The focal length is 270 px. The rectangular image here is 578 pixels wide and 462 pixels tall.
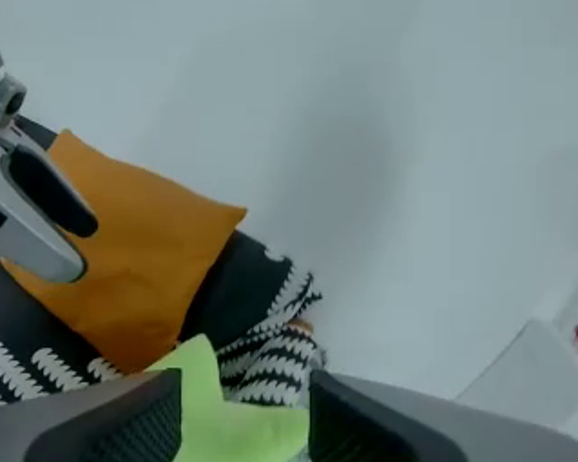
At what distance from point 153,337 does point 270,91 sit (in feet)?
1.703

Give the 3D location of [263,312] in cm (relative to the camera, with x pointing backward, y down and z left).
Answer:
(-54.1, 16.7, 5.0)

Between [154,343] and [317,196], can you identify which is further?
[317,196]

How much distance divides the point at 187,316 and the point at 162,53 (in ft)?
1.967

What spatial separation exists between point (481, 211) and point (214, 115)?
0.582m

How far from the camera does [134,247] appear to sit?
1.404 ft

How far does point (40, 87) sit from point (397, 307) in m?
1.159

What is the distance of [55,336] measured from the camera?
385mm

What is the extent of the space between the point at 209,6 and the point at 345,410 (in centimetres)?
70.7

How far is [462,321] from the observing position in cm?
55.8

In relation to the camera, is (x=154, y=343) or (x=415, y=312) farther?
(x=415, y=312)

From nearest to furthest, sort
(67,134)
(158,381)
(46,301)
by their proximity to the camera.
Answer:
(158,381) < (46,301) < (67,134)

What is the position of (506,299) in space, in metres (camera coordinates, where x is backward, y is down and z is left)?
(-0.529, 0.147, -0.493)

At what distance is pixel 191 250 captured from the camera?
0.446 meters

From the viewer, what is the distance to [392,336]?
0.594 m

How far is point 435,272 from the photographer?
1.796ft

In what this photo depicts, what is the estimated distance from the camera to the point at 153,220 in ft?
1.456

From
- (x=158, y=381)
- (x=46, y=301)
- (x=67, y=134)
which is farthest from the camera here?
(x=67, y=134)

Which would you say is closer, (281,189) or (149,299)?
(149,299)

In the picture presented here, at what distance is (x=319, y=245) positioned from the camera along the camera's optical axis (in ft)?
1.890

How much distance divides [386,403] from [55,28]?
106.8 cm

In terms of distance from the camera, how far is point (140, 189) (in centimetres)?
46.2

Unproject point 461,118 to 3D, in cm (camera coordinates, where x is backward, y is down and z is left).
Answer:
(-47.2, -21.5, -33.3)
